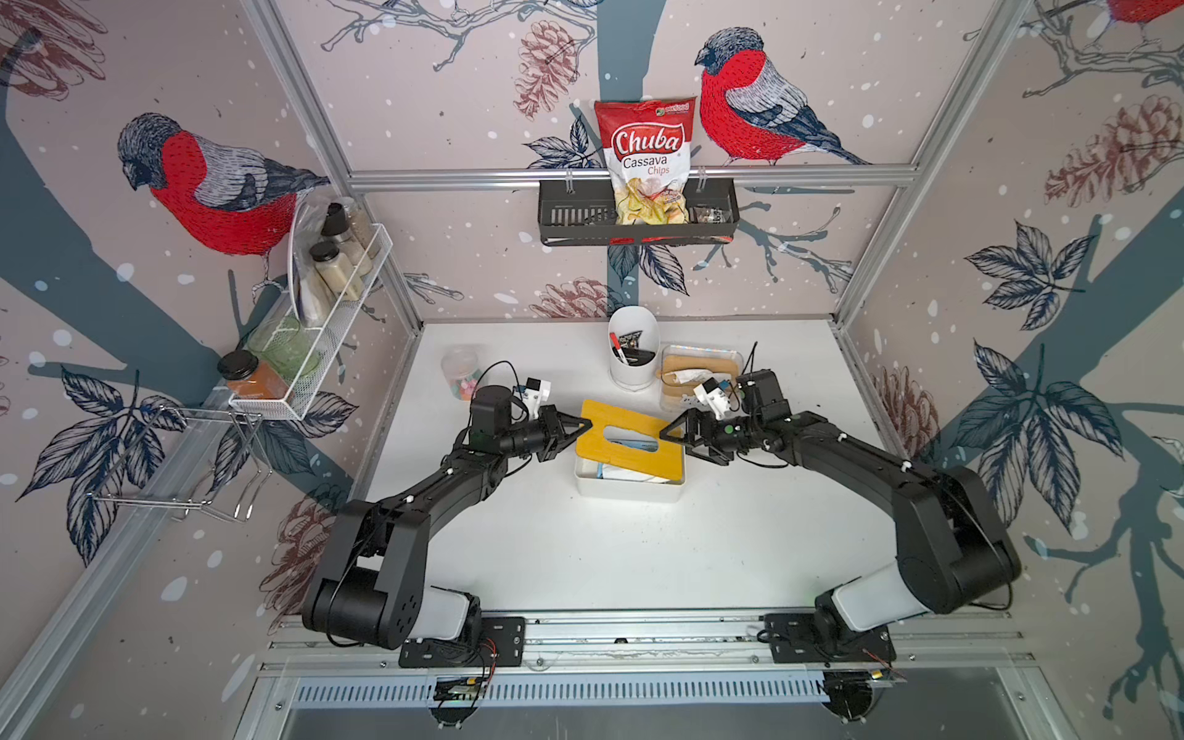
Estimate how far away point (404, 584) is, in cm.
43.8
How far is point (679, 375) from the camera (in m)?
0.959
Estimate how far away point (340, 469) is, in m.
0.947
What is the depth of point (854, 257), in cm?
116.0
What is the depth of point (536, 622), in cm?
77.8
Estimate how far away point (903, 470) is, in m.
0.506
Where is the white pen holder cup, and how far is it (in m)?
(633, 331), 1.051 m
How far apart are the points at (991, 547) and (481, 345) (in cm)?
104.5
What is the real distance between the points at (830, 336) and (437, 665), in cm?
114.6
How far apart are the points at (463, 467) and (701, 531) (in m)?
0.491
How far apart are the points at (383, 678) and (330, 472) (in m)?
0.397
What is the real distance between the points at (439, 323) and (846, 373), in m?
1.089
